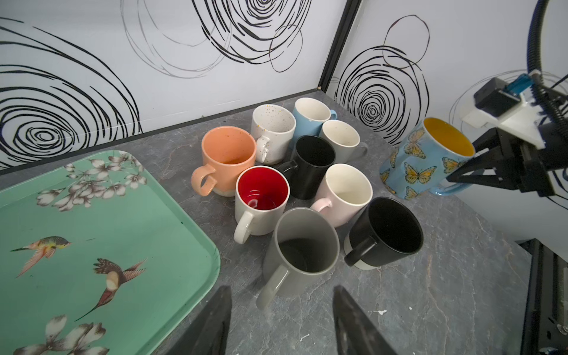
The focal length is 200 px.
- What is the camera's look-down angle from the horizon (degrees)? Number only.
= 48
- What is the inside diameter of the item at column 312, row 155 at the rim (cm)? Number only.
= 7.4
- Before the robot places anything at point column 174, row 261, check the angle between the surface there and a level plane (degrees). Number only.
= 1
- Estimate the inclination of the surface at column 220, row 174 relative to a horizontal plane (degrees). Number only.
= 89
